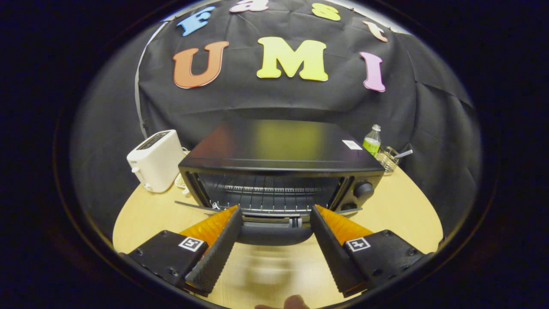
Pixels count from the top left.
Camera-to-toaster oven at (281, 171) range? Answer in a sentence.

The toaster oven at (281, 171) sits about 172mm away.

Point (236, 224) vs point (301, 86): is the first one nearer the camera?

Yep.

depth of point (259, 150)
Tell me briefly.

Somewhere near 212mm.

